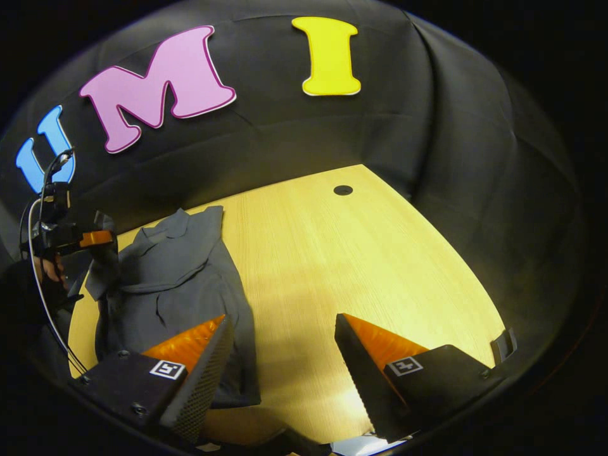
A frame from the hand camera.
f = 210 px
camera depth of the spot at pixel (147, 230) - 525 millimetres
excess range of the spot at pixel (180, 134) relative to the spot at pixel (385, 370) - 307 millimetres
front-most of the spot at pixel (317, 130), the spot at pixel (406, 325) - the spot at pixel (406, 325)
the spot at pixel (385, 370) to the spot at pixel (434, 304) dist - 281 millimetres
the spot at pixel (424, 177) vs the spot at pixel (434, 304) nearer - the spot at pixel (434, 304)
